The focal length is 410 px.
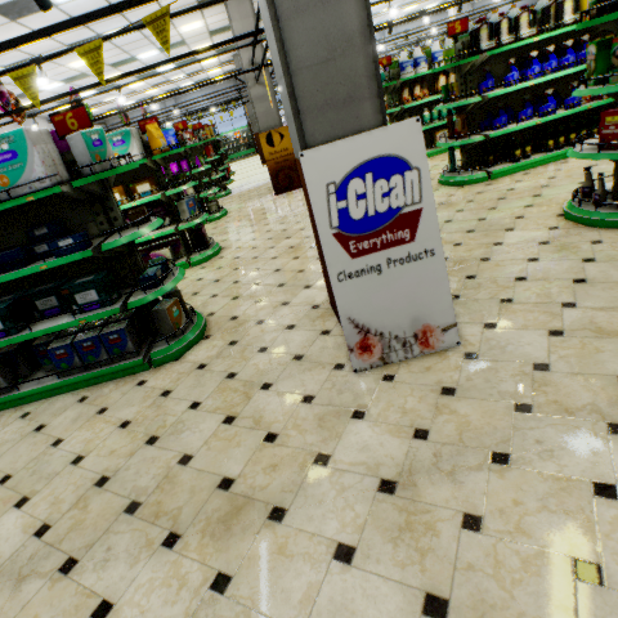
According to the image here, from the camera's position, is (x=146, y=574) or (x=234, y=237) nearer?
(x=146, y=574)

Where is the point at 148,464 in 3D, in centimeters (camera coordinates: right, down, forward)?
(-116, 112, 285)

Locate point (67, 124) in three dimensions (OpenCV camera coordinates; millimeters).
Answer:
(-2225, -1696, 3611)

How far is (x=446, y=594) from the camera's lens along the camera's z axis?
1.77 m

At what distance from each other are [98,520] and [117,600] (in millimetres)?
625

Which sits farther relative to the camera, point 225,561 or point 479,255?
point 479,255

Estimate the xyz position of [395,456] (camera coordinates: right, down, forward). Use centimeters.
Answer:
(50, 87, 247)

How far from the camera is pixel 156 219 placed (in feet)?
13.7

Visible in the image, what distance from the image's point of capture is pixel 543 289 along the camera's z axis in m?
3.81

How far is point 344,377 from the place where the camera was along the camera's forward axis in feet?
10.8

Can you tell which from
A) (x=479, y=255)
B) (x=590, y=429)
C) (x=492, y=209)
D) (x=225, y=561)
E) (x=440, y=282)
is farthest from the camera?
(x=492, y=209)

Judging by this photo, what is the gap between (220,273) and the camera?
650 centimetres

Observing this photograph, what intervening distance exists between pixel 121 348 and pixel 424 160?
10.7 ft

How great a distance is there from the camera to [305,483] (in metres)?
2.42

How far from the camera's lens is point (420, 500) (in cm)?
218

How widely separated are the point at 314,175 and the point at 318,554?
2314 mm

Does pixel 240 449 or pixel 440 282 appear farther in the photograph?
pixel 440 282

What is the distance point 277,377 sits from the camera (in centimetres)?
348

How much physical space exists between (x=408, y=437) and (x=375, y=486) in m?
0.41

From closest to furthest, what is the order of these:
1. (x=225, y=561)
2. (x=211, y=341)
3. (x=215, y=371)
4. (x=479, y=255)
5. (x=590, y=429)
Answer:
(x=225, y=561)
(x=590, y=429)
(x=215, y=371)
(x=211, y=341)
(x=479, y=255)

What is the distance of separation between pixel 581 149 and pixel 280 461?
4514mm

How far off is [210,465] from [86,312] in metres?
2.22

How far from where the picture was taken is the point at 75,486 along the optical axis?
2.81m
